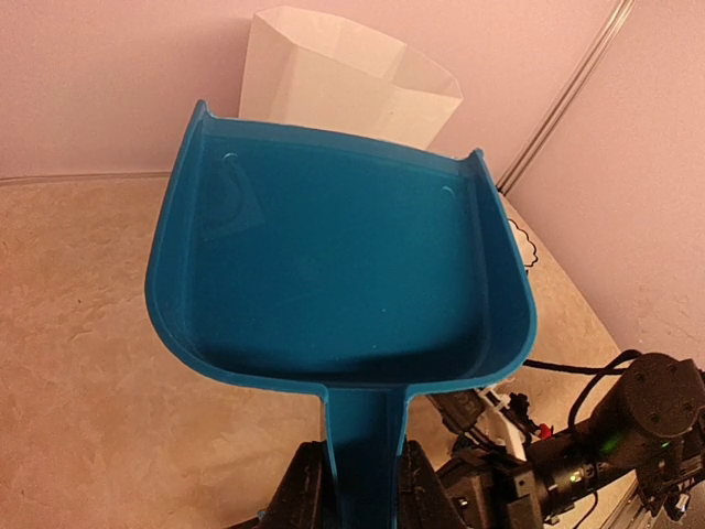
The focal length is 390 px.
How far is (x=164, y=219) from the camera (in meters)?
0.103

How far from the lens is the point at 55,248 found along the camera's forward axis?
37.6cm

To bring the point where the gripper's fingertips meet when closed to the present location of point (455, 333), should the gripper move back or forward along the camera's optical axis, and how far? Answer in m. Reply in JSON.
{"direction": "forward", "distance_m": 0.035}

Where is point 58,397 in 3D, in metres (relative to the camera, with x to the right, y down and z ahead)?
(-0.278, 0.125, 0.280)

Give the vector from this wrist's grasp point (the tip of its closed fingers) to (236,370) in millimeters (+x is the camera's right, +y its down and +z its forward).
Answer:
(-36, -20, 14)

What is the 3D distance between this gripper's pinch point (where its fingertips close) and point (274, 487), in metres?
0.277

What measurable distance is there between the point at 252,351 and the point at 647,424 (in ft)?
0.725

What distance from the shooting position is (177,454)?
299 millimetres

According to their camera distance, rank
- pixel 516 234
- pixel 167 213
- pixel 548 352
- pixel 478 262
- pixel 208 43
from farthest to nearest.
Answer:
1. pixel 516 234
2. pixel 548 352
3. pixel 208 43
4. pixel 478 262
5. pixel 167 213

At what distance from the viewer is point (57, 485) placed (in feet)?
0.749

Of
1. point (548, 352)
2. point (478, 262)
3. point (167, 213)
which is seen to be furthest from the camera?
point (548, 352)

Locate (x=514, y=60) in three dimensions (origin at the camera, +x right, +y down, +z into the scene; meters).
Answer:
(0.323, -0.410, 0.659)

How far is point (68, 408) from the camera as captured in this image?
0.911 feet

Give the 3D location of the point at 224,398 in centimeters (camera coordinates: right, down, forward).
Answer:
(-12.8, 13.1, 35.5)

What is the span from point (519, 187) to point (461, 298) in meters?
0.961

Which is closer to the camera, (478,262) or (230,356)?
(230,356)

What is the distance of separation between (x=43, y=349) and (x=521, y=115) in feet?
3.167

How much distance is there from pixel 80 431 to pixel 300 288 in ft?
1.013

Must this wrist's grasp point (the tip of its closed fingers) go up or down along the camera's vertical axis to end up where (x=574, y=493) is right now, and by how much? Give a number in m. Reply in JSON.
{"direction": "down", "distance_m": 0.106}

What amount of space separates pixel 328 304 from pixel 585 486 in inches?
9.30

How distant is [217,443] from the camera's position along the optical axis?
1.054 ft

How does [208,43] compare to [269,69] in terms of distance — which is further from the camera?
[208,43]

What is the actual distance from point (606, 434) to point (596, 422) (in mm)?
13

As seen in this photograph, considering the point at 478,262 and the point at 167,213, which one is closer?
the point at 167,213

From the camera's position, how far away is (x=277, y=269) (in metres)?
0.124

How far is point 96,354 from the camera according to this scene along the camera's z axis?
32.5 centimetres

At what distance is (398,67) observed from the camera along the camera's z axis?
437 mm
